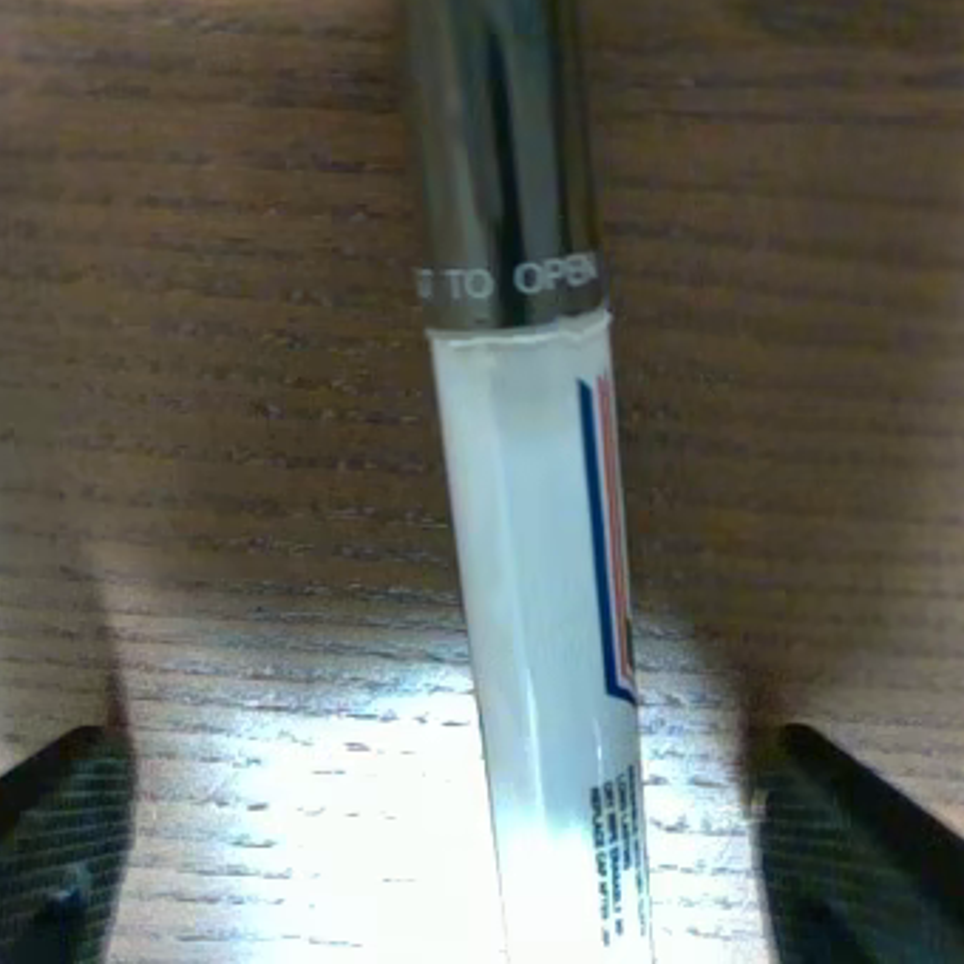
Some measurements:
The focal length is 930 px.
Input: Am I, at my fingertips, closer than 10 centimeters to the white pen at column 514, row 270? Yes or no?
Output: yes
